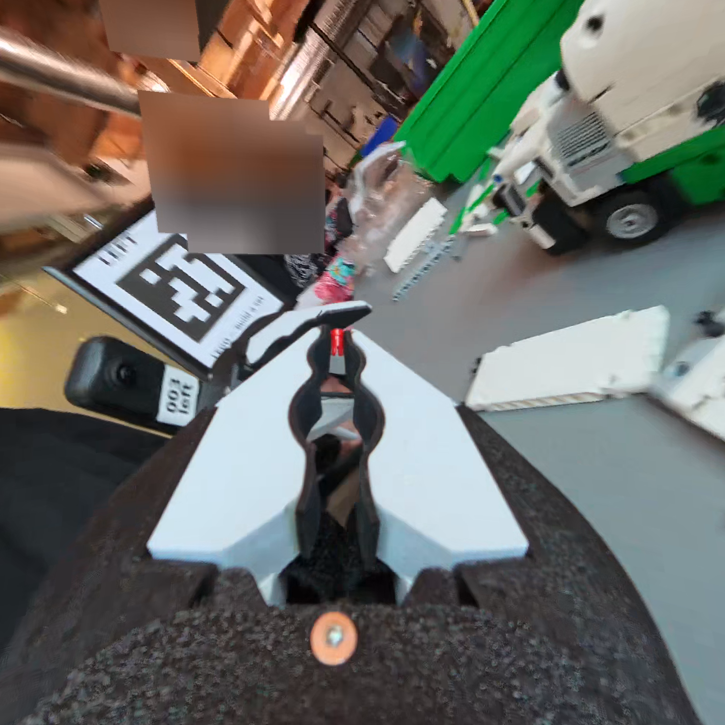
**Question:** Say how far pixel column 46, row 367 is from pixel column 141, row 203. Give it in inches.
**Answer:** 132.8 in

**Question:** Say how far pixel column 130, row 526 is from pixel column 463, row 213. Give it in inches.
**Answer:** 18.2 in

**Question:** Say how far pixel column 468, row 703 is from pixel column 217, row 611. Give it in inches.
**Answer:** 1.3 in

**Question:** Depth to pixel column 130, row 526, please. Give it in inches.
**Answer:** 2.5 in

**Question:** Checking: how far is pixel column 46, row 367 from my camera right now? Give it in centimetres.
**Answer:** 307.1 cm

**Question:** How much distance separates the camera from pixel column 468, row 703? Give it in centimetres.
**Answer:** 4.4 cm

